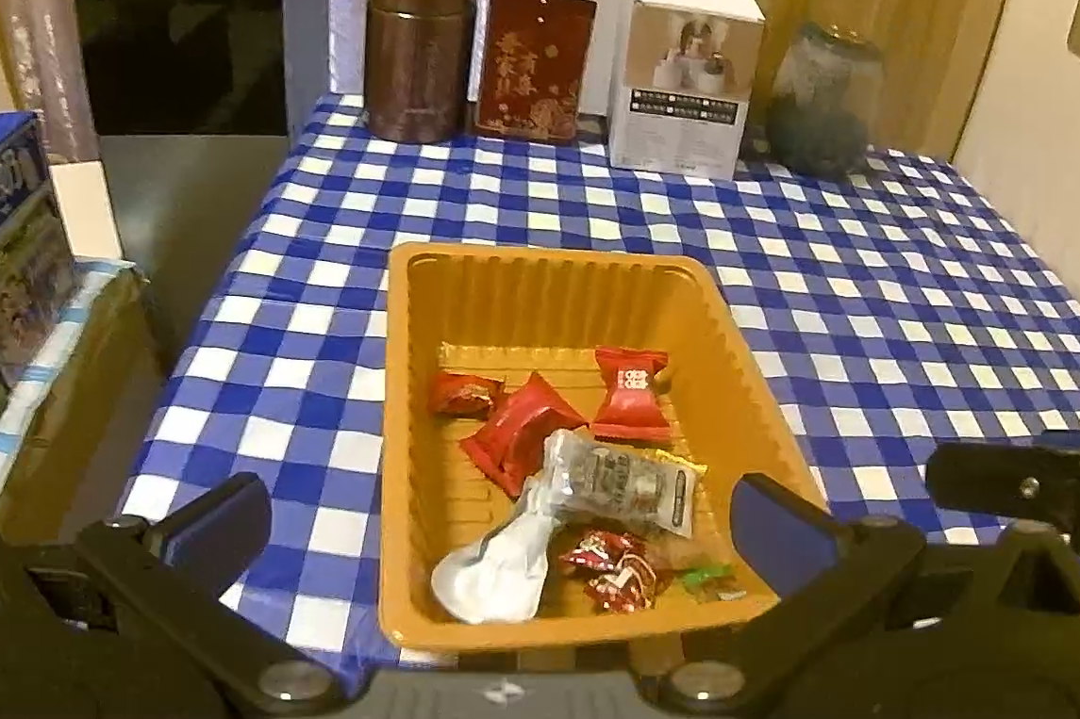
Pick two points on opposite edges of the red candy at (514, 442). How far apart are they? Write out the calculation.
Physical size: about 6.1 cm
Opposite edges: (485, 473), (560, 397)
Size in the image = sqrt((560 - 485)^2 + (473 - 397)^2) = 107 px
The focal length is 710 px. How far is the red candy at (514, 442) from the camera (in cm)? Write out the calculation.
Depth = focal length * physical size / size in the image = 710 * 6.1 / 107 = 40.5 cm
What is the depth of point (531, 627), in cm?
25.5
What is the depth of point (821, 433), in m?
0.44
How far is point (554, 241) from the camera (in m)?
0.59
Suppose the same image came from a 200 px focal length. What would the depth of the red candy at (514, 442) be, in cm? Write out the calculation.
Depth = focal length * physical size / size in the image = 200 * 6.1 / 107 = 11.4 cm
